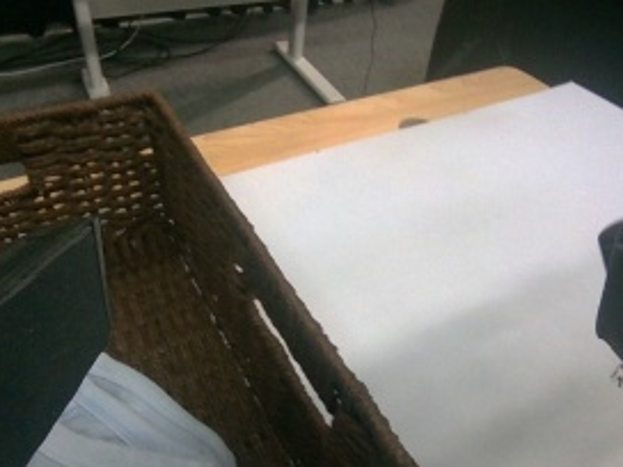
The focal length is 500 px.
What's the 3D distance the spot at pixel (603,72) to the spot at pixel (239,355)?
They're about 1053 mm apart.
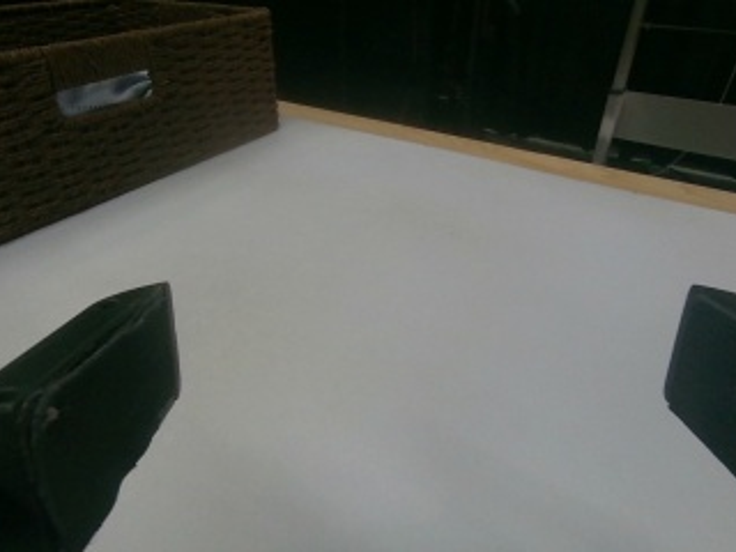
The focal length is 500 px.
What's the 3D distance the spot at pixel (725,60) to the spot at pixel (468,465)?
They're about 1820 mm apart.
